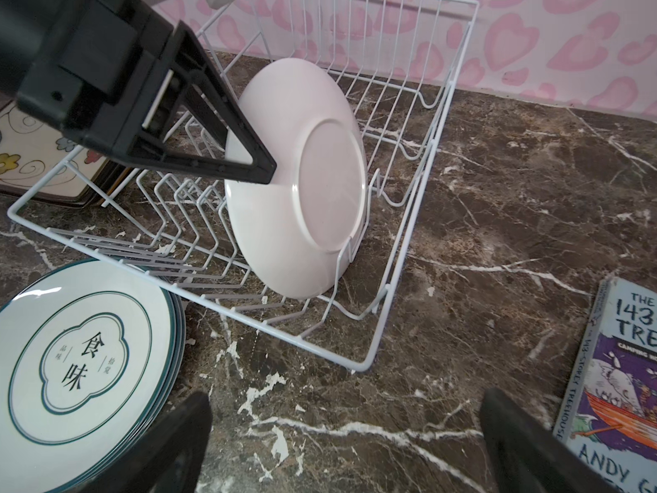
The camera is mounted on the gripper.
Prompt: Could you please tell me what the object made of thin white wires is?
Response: A wire dish rack

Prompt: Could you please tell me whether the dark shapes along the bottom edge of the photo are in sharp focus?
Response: No, the dark shapes along the bottom edge are blurry.

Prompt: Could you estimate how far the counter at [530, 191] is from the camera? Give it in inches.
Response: I'd estimate 14.0 in.

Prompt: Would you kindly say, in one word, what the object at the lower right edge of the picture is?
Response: Book

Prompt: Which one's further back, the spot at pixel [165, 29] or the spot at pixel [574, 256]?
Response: The spot at pixel [574, 256] is the more distant one.

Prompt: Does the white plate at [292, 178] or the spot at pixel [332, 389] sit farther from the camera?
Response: Farther: the spot at pixel [332, 389]

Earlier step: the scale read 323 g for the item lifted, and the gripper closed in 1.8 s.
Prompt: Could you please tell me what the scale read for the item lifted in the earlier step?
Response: 323 g

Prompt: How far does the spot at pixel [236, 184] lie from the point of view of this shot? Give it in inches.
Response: It's 7.4 in away.

